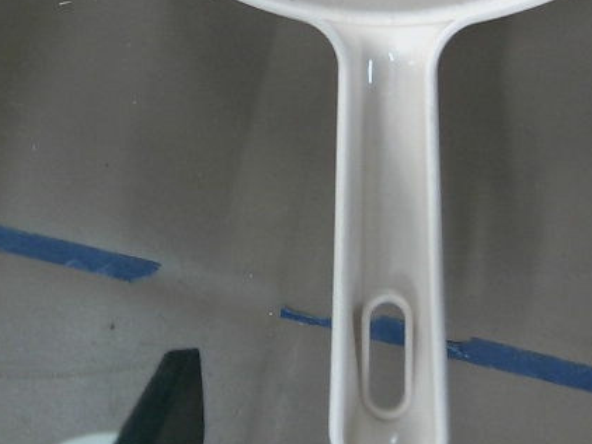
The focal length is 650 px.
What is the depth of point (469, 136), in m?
0.26
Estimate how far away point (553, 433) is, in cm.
25.3
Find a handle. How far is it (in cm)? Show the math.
Pixel: (389, 153)
Opposite edges: (336, 243), (439, 242)
Size in pixels = sqrt((439 - 336)^2 + (243 - 242)^2) = 103 px
Physical size ≈ 2.7 cm
Distance from the camera = focal length * physical size / size in pixels = 650 * 2.7 / 103 = 17.0 cm
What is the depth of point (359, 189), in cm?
17.5
